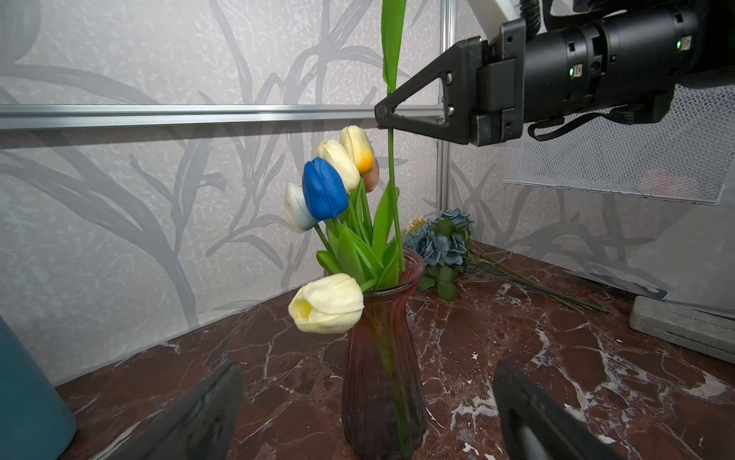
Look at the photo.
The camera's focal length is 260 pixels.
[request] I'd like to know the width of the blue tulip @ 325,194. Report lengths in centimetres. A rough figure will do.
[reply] around 3 centimetres
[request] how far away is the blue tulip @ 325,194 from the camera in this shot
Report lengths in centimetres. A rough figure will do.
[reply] around 18 centimetres
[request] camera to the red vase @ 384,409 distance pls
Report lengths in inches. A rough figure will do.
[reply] around 10 inches
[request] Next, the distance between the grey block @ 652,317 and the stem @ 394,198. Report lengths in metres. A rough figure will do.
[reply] around 0.51 metres
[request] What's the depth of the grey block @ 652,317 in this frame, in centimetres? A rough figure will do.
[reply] around 43 centimetres
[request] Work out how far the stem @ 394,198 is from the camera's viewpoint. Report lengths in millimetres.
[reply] around 250 millimetres
